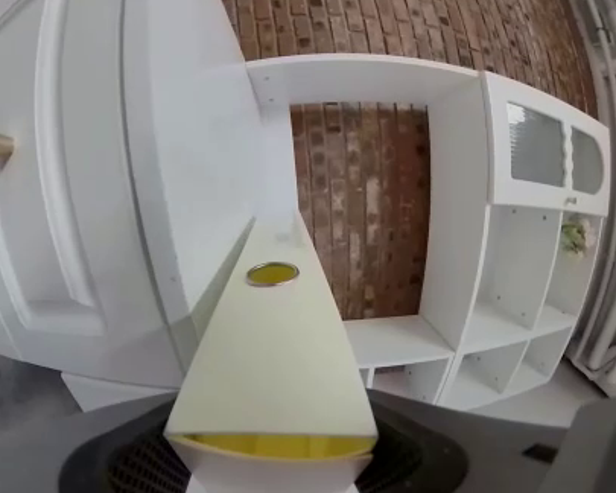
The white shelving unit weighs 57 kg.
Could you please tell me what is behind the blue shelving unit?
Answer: The shelving unit is actually white, and there is a brick-patterned wall behind it.
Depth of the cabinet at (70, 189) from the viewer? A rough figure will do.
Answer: 3 in
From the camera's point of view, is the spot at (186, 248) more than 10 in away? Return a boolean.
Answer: false
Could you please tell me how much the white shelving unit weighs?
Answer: 57 kg
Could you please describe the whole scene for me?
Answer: A wrist or gripper camera looks out at white furniture with open compartments and glass-paneled doors, set against a reddish-brown brick-patterned wall. In the foreground, a pale tapered object with a metal-rimmed oval opening and a yellow interior sits between dark gripper parts. A white paneled surface fills the left side.
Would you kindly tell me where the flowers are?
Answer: The flowers are in a compartment of the white unit, below the doors with glass panels.
